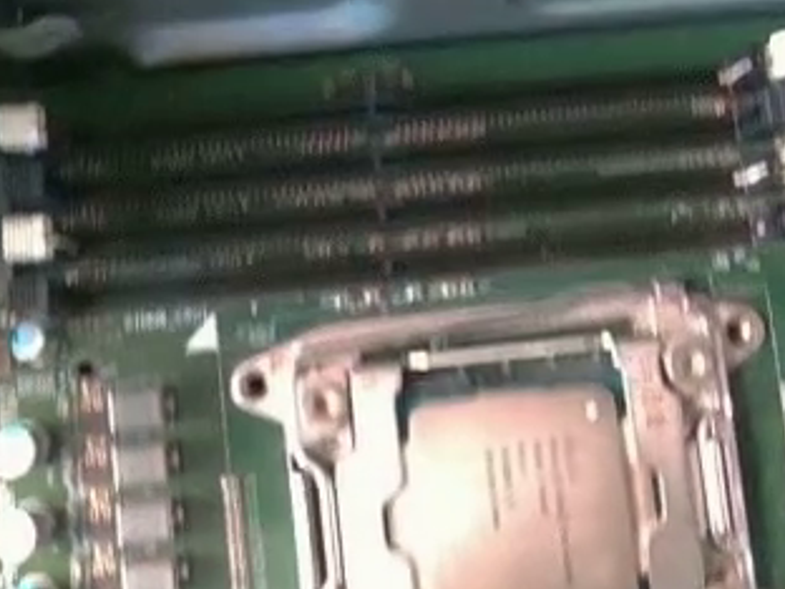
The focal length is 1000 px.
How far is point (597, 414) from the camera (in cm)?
18.3
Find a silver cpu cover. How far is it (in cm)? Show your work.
Position in the image: (544, 504)
Edges: (295, 521), (741, 479)
Size in the image = √((741 − 295)² + (521 − 479)²) = 448 px
Real size ≈ 8.3 cm
Distance = focal length × real size / size in the image = 1000 × 8.3 / 448 = 18.5 cm
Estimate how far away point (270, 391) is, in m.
0.189
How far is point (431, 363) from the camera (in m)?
0.188
